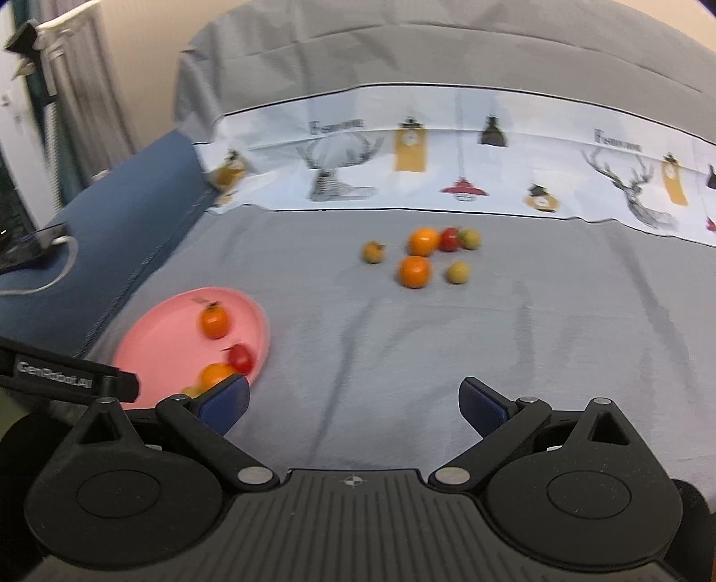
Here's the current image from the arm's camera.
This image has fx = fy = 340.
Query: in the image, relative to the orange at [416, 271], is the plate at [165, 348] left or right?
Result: Left.
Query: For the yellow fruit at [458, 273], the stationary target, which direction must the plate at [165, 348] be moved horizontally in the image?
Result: Right.
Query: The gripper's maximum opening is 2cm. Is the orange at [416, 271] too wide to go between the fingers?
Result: Yes.
